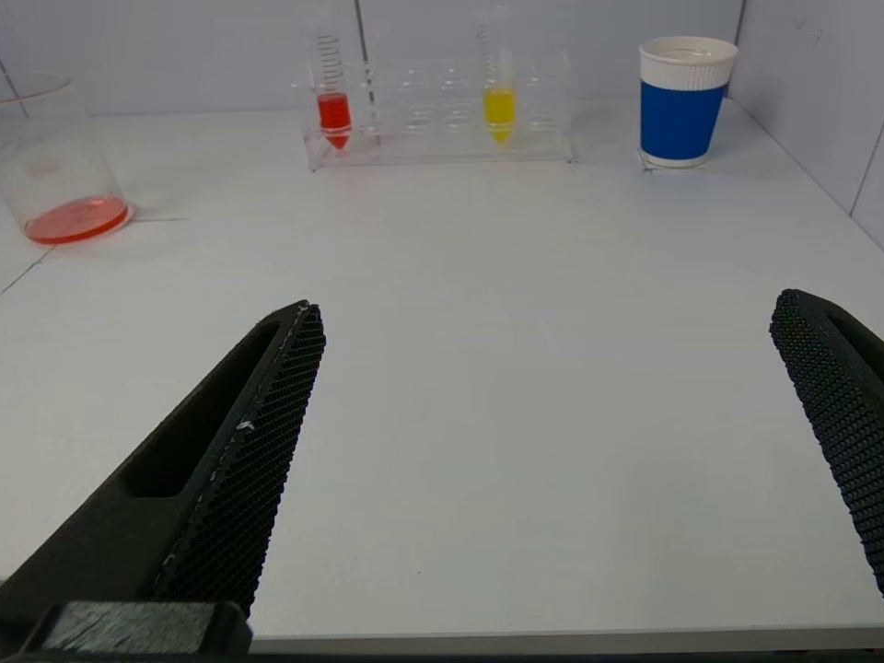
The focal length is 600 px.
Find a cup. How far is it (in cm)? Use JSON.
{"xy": [687, 63], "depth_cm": 45.5}
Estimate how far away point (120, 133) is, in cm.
63.7
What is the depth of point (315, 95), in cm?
52.1
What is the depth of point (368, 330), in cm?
35.2
